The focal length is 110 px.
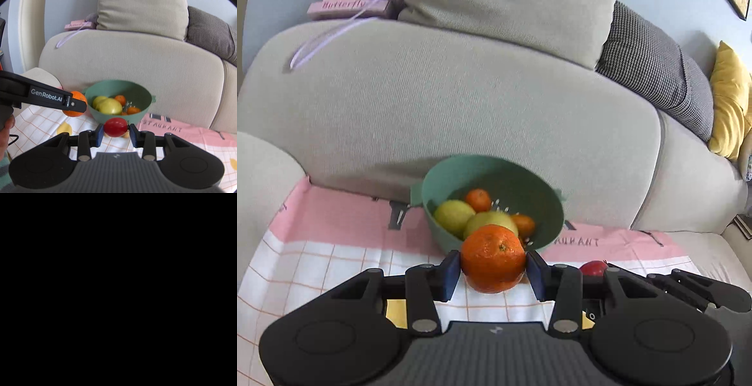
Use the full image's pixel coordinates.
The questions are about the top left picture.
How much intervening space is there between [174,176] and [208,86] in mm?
440

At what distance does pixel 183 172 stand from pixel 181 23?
0.519 meters

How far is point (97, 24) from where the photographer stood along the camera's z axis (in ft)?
1.561

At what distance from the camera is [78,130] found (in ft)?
0.963

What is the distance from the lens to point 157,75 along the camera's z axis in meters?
0.369

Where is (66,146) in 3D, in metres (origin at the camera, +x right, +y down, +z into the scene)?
(-0.039, 0.035, 0.070)

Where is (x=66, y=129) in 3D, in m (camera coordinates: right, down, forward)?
(-0.151, 0.088, 0.288)

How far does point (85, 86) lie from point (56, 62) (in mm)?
227

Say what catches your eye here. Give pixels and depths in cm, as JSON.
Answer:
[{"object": "red tomato", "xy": [116, 126], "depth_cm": 13.4}, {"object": "green bowl", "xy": [106, 88], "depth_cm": 40.3}]

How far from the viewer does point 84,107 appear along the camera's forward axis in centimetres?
16.2

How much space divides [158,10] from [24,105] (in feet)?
2.191

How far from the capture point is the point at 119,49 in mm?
391

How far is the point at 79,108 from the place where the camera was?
0.148 metres

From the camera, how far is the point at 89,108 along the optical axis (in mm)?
277

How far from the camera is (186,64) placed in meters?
0.335

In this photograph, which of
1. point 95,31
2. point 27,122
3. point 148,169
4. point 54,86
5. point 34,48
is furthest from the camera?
point 34,48

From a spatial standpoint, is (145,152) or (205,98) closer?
(145,152)

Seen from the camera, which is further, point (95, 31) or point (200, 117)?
point (95, 31)
